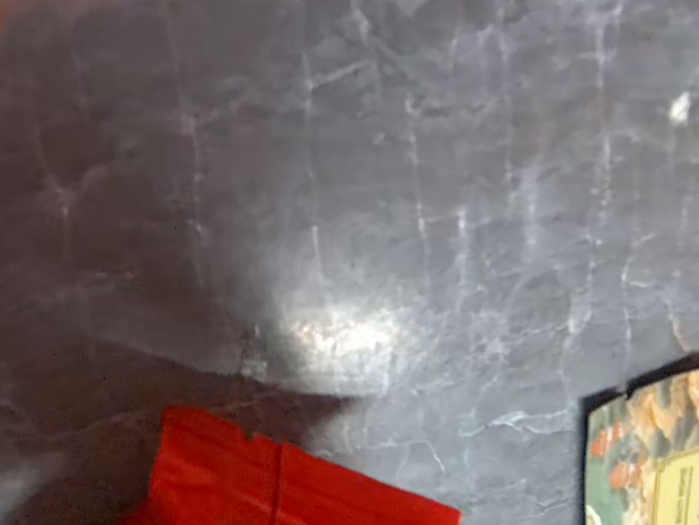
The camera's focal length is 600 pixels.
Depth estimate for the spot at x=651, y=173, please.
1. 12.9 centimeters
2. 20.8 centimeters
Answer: 1
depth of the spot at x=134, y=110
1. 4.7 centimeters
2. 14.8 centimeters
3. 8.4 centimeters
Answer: 3
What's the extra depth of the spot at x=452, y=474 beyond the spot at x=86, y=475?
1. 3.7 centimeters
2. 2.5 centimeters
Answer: 1
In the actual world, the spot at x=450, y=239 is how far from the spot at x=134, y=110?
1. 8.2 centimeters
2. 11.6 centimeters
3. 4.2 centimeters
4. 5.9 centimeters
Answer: 4
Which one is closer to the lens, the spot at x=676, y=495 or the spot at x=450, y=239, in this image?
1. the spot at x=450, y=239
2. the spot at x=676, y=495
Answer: 1
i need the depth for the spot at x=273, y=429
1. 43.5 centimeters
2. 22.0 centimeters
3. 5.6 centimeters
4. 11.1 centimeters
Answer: 4
